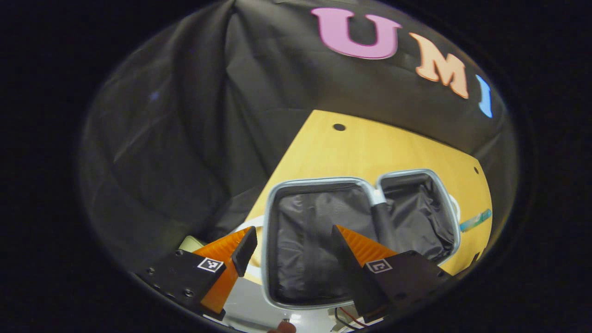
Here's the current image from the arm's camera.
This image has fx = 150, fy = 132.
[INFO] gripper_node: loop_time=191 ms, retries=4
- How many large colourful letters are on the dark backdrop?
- Three letters
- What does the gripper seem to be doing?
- Reaching toward an open case
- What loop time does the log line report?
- The log line reports a loop time of 191 ms.
- Range to the point at x=333, y=99? Answer in a sentence.
- The distance between the lens and the point at x=333, y=99 is 0.525 m.
- Which is the closer of the two, the open suitcase located at x=323, y=240 or the point at x=333, y=162? Answer in a sentence.
- Between the open suitcase located at x=323, y=240 and the point at x=333, y=162, the one that comes first in depth is the open suitcase located at x=323, y=240.
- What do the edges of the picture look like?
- The edges are black, with the scene visible only inside a rounded fisheye view.
